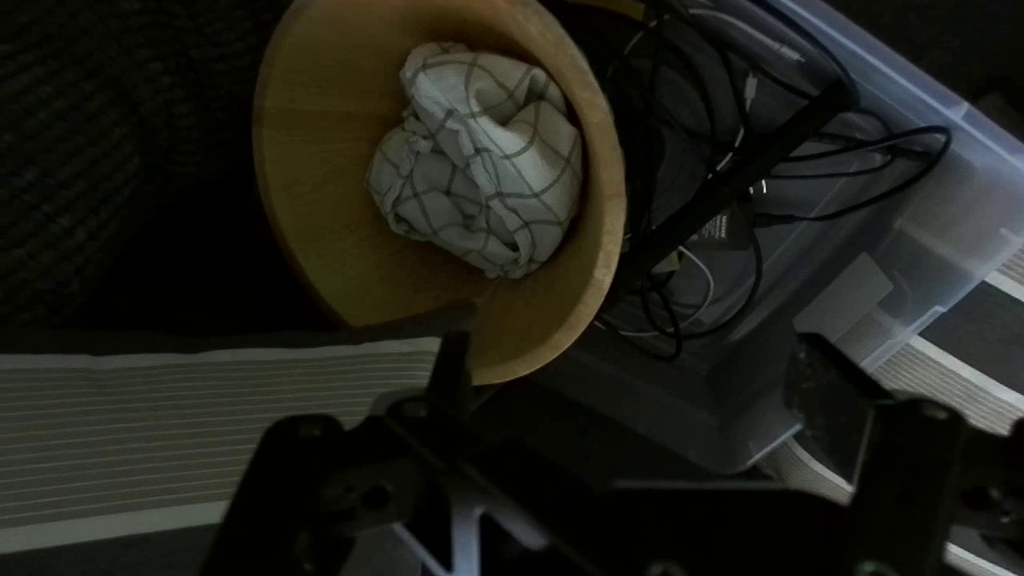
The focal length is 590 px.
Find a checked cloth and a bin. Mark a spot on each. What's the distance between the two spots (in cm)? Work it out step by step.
Checked cloth: at (488, 161), depth ≈ 45.2 cm
Bin: at (952, 201), depth ≈ 51.4 cm
Gap across the image ≈ 40.3 cm
Depth gap = 51.4 - 45.2 = 6.2 cm
Straight-line distance = √(gap across the image² + depth gap²) = √(40.3² + 6.2²) = 40.8 cm
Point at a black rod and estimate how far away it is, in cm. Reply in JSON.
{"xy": [736, 184], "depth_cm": 49.9}
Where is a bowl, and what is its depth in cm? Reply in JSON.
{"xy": [320, 176], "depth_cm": 50.5}
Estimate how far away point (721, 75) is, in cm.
54.1
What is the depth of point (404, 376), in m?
0.378
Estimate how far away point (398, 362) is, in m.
0.381
